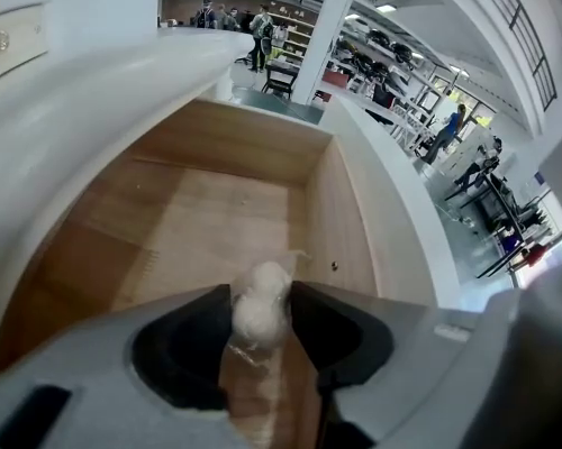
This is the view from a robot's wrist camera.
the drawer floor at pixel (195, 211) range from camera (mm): 164
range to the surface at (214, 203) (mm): 176
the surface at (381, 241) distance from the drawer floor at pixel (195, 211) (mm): 166
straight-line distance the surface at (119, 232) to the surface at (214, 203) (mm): 105
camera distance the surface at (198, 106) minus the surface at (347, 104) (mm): -39
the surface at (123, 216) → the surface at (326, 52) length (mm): 2602
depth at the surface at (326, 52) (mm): 1475
